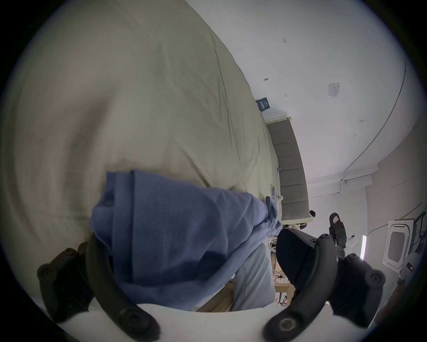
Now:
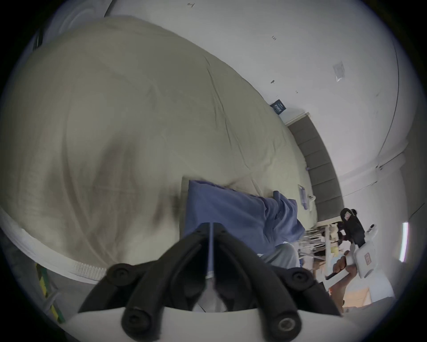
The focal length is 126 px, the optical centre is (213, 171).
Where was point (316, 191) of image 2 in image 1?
[284, 192]
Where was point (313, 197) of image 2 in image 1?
[281, 197]
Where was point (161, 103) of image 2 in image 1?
[169, 70]
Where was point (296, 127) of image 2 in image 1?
[275, 128]
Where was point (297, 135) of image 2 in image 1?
[274, 136]
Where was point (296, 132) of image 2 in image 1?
[273, 132]
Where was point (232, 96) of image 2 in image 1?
[232, 85]
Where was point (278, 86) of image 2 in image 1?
[270, 85]
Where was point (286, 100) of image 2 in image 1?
[273, 100]
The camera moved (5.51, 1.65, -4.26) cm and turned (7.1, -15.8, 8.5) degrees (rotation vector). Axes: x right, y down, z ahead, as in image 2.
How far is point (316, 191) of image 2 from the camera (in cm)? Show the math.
Match in image 1: (284, 192)
Lens distortion: too large to triangulate
Estimated depth: about 85.8 cm
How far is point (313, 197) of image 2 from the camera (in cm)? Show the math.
Match in image 1: (281, 197)
Lens distortion: too large to triangulate
Estimated depth: about 78.8 cm
